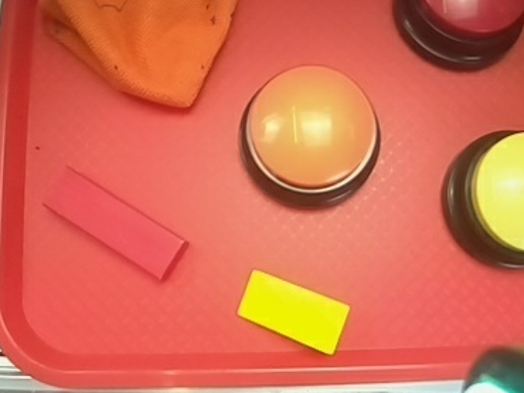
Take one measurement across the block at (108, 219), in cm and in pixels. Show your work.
Real size ≈ 10.0 cm
Opposite edges: (56, 185), (174, 262)
Size in pixels = sqrt((174 - 56)^2 + (262 - 185)^2) = 141 px
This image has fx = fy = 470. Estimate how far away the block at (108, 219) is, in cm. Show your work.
Depth = focal length * real size / size in pixels = 470 * 10.0 / 141 = 33.3 cm
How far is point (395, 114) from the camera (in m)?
0.333
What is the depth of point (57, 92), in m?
0.330
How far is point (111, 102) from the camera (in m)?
0.330
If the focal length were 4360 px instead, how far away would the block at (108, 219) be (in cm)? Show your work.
Depth = focal length * real size / size in pixels = 4360 * 10.0 / 141 = 309.2 cm
